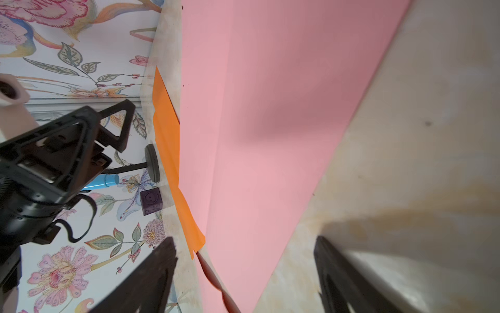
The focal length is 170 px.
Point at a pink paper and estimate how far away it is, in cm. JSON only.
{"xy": [280, 61], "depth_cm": 9.8}
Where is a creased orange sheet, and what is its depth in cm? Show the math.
Location: (165, 122)
Edges: (154, 75), (194, 252)
Apparent size = √((194 - 154)² + (252 - 75)²) = 181 px
Actual size ≈ 32.7 cm
Depth = focal length · actual size / apparent size = 170 · 32.7 / 181 = 30.7 cm
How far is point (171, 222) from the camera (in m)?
0.469
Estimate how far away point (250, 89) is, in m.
0.121
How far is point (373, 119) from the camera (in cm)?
6.8
